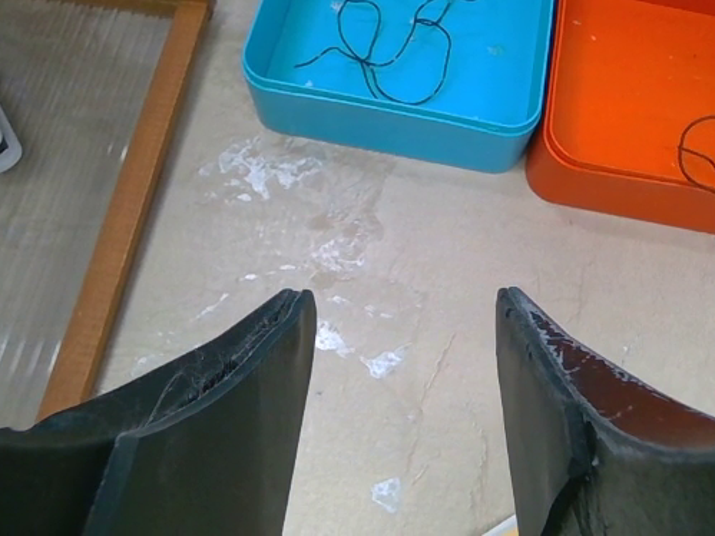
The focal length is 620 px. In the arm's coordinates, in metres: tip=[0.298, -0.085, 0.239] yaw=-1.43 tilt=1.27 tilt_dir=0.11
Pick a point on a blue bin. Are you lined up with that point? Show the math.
Blue bin: pixel (466, 131)
Where the gripper would land if lowered vertically: (389, 409)
Gap right in the picture ≈ 0.041 m
Gap up in the picture ≈ 0.153 m
Picture right, in the arm's axes = (cos(yaw), sin(yaw)) = (cos(-1.43), sin(-1.43)) = (0.140, -0.990)
Picture up, in the arm's axes = (-sin(yaw), cos(yaw)) = (0.990, 0.140)
Move = gap right * picture right + gap up * picture up = 0.041 * (0.140, -0.990) + 0.153 * (0.990, 0.140) = (0.157, -0.019) m
New position = tip + move = (0.298, -0.085) + (0.157, -0.019) = (0.455, -0.104) m
Length of the move = sqrt(0.157^2 + (-0.019)^2) = 0.158 m
Lined up (within 0.02 m)? 0.158 >= 0.02, so no
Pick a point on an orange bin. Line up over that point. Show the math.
Orange bin: pixel (656, 66)
Where the gripper would land if lowered vertically: (389, 409)
Gap right in the picture ≈ 0.191 m
Gap up in the picture ≈ 0.243 m
Picture right, in the arm's axes = (cos(yaw), sin(yaw)) = (cos(-1.43), sin(-1.43)) = (0.140, -0.990)
Picture up, in the arm's axes = (-sin(yaw), cos(yaw)) = (0.990, 0.140)
Move = gap right * picture right + gap up * picture up = 0.191 * (0.140, -0.990) + 0.243 * (0.990, 0.140) = (0.267, -0.155) m
New position = tip + move = (0.298, -0.085) + (0.267, -0.155) = (0.565, -0.240) m
Length of the move = sqrt(0.267^2 + (-0.155)^2) = 0.309 m
Lined up already (within 0.02 m)? 0.309 >= 0.02, so no
